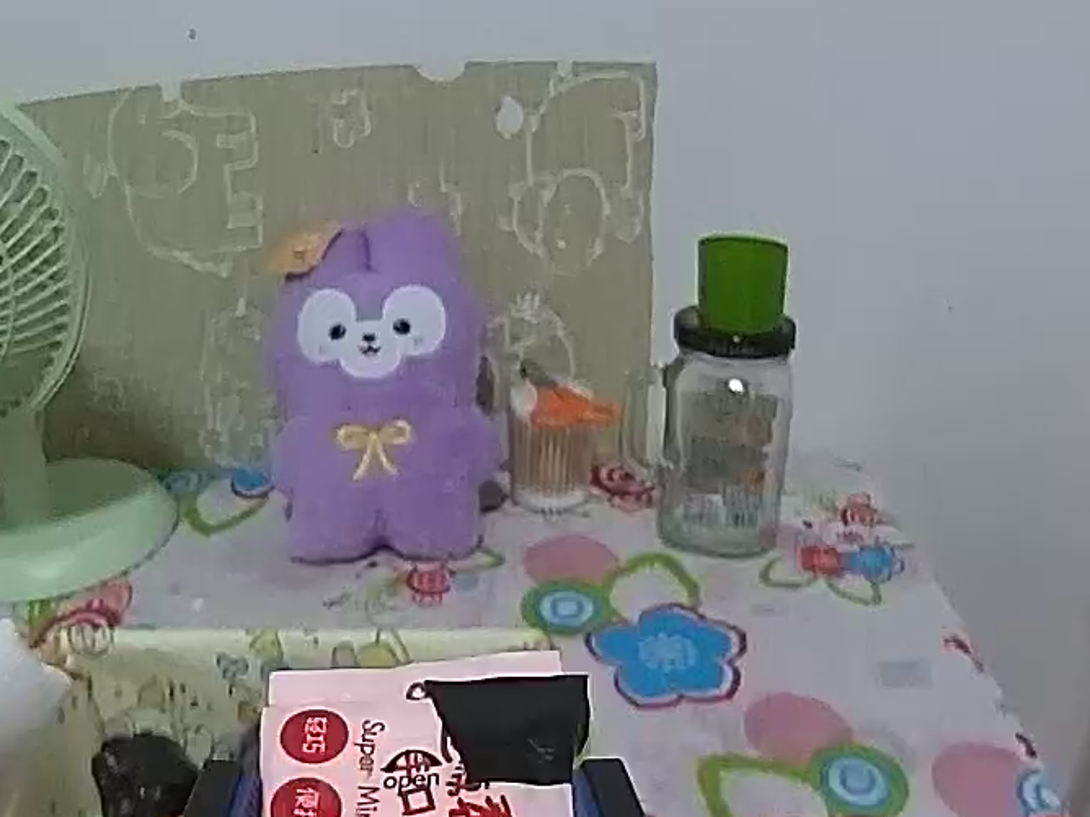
Would turning the camera to the left make the green lid drift toward the edge of the frame?

yes

Which way should the wrist shift in the image, left or right, to go from hovering above the green lid to hovering above the purple plush toy?

left

